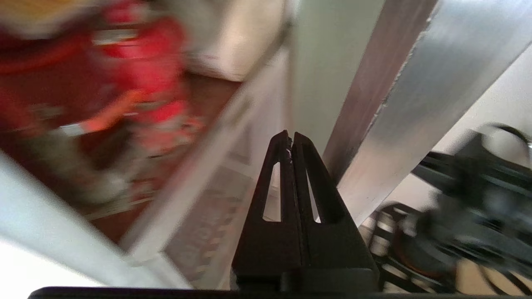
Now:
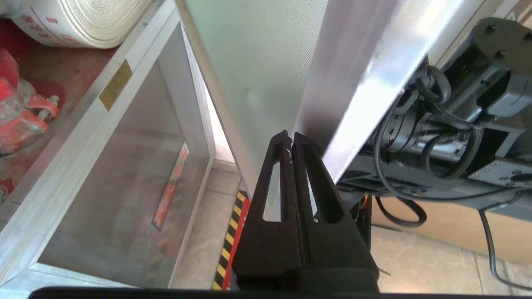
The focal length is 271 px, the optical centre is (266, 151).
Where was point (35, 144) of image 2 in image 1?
[176, 153]
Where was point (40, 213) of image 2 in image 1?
[172, 211]
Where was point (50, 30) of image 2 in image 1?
[202, 63]
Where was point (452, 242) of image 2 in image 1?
out of view
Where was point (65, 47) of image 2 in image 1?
[204, 76]
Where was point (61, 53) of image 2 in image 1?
[200, 81]
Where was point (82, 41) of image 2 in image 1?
[221, 74]
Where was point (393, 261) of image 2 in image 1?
out of view
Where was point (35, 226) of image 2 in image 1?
[167, 221]
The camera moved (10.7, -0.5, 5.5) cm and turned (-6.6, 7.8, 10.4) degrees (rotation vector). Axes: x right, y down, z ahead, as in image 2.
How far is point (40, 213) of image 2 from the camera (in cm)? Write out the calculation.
Match in image 1: (172, 211)
Lens distortion: small
Without the rotation = (172, 211) rotated by (6.6, -7.8, -10.4) degrees = (142, 201)
Shift in x = 142 - 40 = 102 px
Pixels from centre = 142 - 266 = -124 px
Depth = (focal length · move right - pixels from centre · move ahead) / shift = (271 · 10.7 - (-124) · 5.5) / 102 = (2899.7 - (-682)) / 102 = 3581.7 / 102 = 35.1 cm
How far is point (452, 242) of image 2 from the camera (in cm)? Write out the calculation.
Match in image 1: out of view, so can't triangulate
Estimated depth ≈ 135.6 cm
